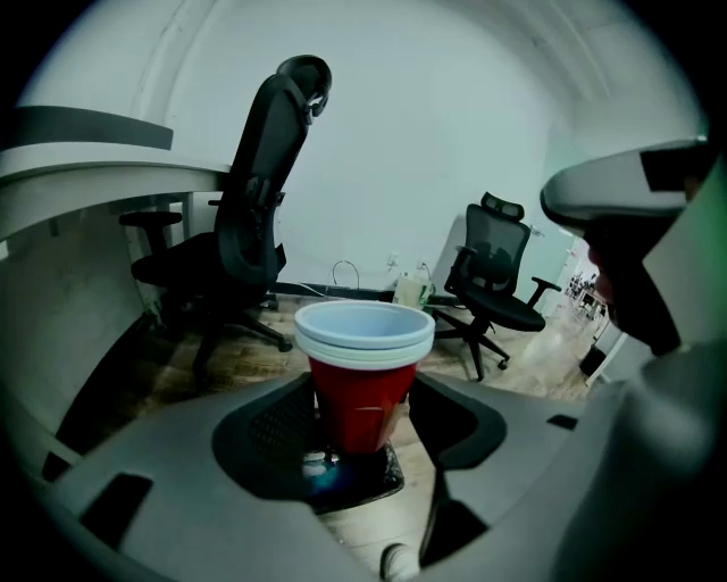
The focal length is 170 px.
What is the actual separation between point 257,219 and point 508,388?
59.81 inches

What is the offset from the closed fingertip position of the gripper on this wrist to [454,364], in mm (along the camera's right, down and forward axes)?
(545, 388, 795)

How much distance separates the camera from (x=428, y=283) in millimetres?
1048

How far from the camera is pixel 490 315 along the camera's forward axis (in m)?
0.671

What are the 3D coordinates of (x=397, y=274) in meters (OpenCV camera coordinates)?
(0.272, -0.125, 1.318)

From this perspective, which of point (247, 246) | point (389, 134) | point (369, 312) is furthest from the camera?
point (389, 134)

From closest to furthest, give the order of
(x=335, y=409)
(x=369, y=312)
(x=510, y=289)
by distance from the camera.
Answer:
(x=335, y=409) < (x=369, y=312) < (x=510, y=289)

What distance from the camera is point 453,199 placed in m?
1.094

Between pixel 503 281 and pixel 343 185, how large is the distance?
4.085 ft

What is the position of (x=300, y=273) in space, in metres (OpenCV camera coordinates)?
(-0.427, -0.119, 1.144)

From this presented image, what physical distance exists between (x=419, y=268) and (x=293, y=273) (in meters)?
0.956

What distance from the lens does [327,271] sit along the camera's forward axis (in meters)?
1.183

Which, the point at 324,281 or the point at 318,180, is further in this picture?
the point at 324,281

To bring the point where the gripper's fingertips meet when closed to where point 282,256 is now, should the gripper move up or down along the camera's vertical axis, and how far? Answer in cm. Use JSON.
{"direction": "up", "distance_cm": 20.2}

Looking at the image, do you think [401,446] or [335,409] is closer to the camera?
[335,409]

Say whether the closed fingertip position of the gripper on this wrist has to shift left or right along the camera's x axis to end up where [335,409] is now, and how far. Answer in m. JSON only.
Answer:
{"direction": "left", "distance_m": 0.021}

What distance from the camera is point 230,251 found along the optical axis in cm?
41.0

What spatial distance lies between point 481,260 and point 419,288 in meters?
0.499

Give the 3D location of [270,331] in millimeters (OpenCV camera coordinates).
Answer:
(-419, 188, 723)

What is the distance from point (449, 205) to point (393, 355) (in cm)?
138.8

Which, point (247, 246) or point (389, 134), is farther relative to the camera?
point (389, 134)

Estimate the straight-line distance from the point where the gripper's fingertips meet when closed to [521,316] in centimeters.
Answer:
89.8

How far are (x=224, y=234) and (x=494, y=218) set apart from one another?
5.018 ft

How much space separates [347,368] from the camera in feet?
0.204

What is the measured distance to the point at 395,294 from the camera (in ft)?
3.882

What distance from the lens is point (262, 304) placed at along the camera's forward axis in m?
0.995

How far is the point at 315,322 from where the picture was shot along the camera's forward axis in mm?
89
